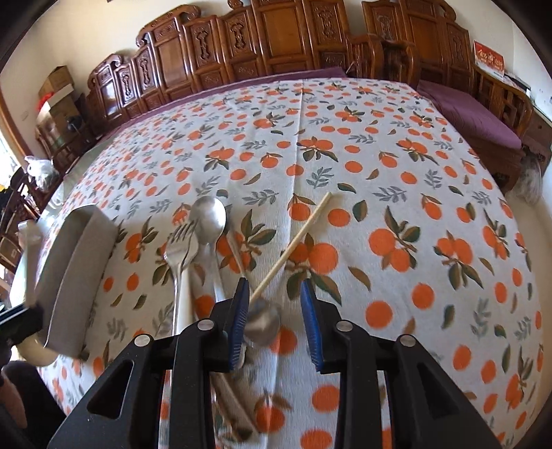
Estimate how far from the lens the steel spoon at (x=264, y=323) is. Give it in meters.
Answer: Maybe 0.15 m.
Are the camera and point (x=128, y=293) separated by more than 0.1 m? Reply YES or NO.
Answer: YES
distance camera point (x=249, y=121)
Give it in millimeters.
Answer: 345 mm.
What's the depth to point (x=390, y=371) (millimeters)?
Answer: Around 62 mm.
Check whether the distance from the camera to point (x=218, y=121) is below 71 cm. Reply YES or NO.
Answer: YES
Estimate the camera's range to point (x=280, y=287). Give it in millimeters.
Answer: Maybe 164 mm.
